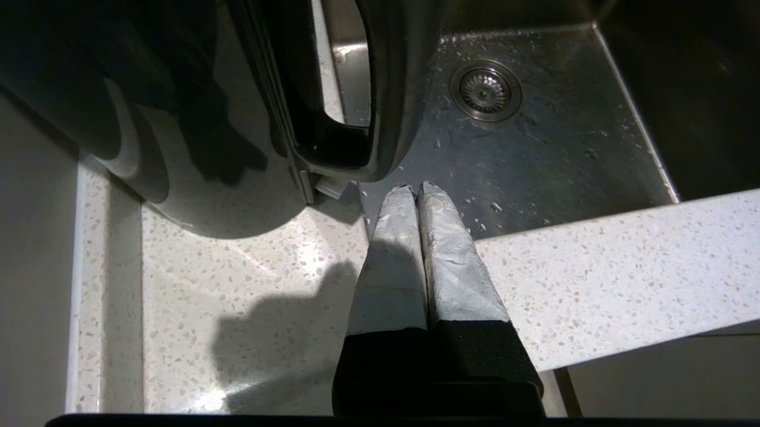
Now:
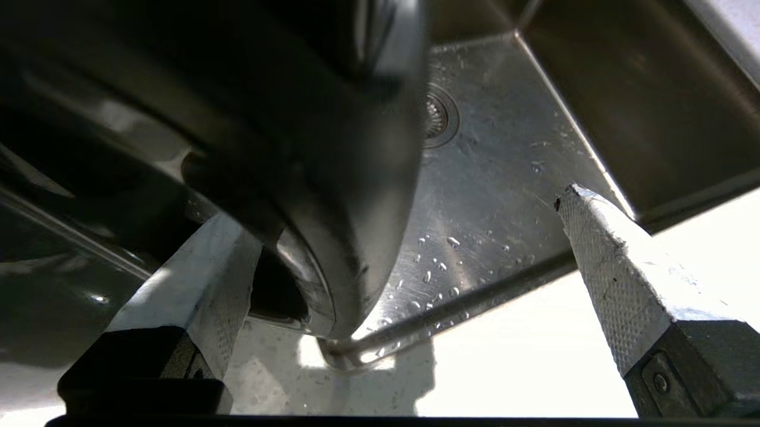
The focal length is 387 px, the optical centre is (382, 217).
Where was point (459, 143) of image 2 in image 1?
[517, 122]
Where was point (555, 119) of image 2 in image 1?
[618, 111]
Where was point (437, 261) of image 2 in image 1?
[478, 221]
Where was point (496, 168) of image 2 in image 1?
[549, 149]
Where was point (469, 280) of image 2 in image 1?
hidden
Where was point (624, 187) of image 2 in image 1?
[677, 184]
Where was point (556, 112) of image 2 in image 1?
[620, 105]
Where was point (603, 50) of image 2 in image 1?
[678, 45]
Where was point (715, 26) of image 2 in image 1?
out of view
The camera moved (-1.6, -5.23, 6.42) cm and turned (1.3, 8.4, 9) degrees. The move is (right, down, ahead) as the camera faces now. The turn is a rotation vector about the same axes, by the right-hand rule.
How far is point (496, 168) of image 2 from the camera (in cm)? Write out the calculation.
Same point in image 1: (549, 149)
Lens distortion: small
Without the rotation = (549, 149) rotated by (-1.3, -8.4, -9) degrees = (474, 141)
Parallax in y = 141 - 168 = -27 px
Pixels from centre = 141 - 217 = -76 px
Depth = (focal length * move down - pixels from centre * move ahead) / parallax = (387 * (-5.23) - (-76) * 6.42) / (-27) = (-2024.01 - (-487.92)) / (-27) = -1536.09 / (-27) = 56.9 cm
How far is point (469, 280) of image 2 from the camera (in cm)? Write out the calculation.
Same point in image 1: hidden, so can't triangulate
Depth ~ 50.0 cm
